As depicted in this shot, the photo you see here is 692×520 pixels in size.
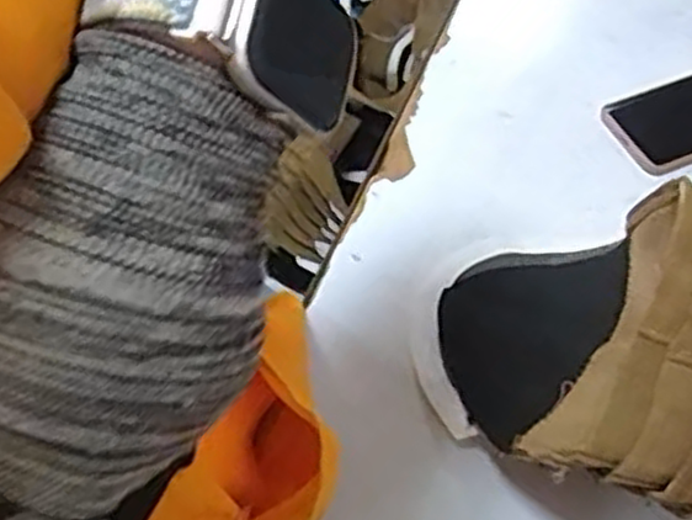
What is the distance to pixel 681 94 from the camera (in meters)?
0.764

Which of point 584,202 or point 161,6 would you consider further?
point 584,202

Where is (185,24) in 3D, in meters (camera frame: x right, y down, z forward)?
(-0.038, -0.056, 0.211)

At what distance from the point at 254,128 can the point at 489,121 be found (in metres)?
0.536

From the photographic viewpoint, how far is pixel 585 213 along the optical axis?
660 millimetres

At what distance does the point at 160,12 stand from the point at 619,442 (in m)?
0.328

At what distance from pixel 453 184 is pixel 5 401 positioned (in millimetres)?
522

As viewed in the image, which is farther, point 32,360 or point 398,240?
point 398,240

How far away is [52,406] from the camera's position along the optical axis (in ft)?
0.665

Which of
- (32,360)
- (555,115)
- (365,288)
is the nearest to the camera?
(32,360)

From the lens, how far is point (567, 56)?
0.800 m

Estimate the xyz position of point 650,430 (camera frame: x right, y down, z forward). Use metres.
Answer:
(0.152, 0.085, 0.433)

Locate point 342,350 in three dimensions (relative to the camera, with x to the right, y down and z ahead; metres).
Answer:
(-0.002, 0.063, 0.610)

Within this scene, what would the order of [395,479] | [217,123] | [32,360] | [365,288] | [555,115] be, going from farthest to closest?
[555,115], [365,288], [395,479], [217,123], [32,360]

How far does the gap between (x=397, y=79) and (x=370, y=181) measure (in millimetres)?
1081

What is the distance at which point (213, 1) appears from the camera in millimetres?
214

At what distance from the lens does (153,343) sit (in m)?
0.213

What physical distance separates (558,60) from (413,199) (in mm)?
225

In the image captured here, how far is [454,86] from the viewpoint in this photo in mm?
768

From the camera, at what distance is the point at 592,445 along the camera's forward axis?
1.454 feet

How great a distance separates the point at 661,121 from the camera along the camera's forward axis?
0.752 m

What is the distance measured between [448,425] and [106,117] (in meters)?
0.395

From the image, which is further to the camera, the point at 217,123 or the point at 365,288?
the point at 365,288
